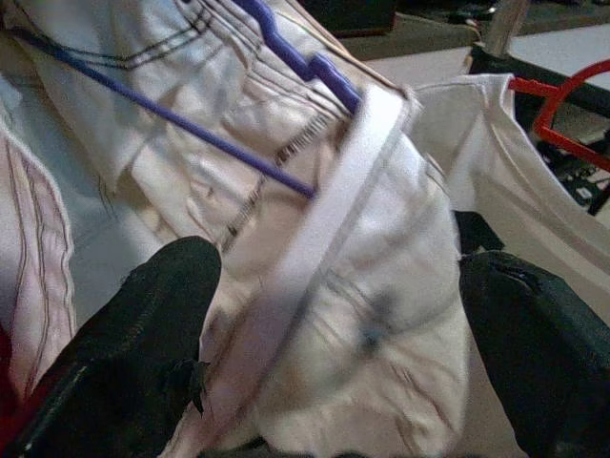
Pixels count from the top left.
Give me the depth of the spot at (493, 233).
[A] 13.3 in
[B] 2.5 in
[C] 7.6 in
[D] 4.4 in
A
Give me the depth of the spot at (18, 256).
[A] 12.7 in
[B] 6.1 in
B
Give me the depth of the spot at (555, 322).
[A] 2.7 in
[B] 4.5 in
A
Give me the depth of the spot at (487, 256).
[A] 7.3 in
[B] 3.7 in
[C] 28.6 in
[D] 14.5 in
B
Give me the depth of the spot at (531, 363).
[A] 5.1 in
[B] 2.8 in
B
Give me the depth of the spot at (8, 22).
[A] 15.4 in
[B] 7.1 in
B
